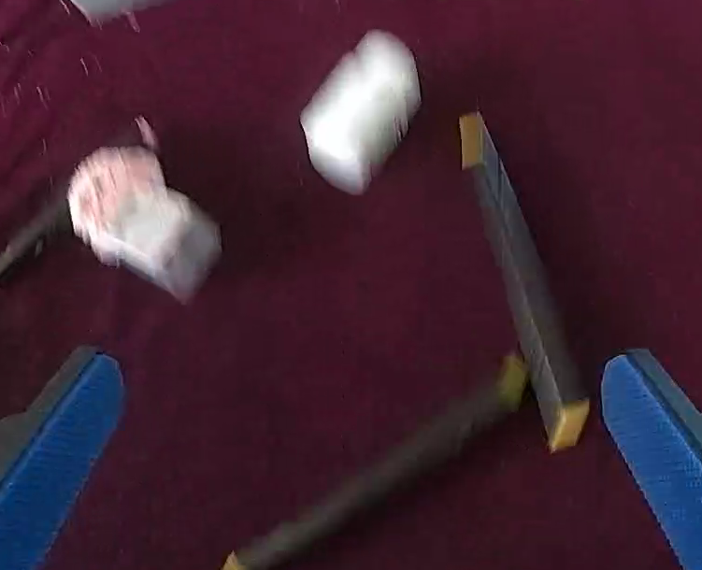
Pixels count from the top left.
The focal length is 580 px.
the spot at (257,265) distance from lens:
29.4 centimeters
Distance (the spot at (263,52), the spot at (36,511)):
33.1 centimeters
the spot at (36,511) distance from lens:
7.8 centimeters
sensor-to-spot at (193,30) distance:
37.5 centimeters
